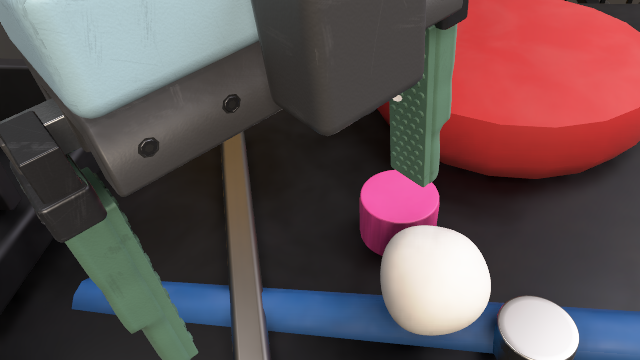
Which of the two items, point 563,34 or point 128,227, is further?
point 563,34

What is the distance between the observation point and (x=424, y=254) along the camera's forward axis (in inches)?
8.71

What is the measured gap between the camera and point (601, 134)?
12.27 inches

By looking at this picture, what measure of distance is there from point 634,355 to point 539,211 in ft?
0.33

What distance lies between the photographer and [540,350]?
0.23 metres

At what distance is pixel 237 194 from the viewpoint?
329 mm

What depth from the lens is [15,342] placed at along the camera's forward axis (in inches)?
10.53

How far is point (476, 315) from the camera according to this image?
225 millimetres

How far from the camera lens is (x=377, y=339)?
25.6 centimetres

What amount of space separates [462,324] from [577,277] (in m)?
0.10

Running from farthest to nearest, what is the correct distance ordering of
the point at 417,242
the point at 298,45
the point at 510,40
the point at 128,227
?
the point at 510,40 → the point at 417,242 → the point at 128,227 → the point at 298,45

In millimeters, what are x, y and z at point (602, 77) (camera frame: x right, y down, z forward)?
(177, -64, 324)

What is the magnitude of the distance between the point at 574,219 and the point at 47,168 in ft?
0.96

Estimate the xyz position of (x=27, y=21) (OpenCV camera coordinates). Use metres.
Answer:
(-0.047, -0.026, 0.084)

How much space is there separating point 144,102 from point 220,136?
0.02 metres

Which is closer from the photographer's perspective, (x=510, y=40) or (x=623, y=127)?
(x=623, y=127)

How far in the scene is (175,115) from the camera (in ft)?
0.36

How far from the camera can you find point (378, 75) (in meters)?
0.11

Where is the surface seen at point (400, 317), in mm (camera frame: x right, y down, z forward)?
(36, 61, 229)

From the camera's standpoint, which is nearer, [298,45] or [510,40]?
[298,45]

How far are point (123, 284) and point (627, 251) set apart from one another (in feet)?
0.89

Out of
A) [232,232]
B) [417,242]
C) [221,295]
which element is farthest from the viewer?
[232,232]

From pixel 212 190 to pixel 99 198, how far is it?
22.0 centimetres
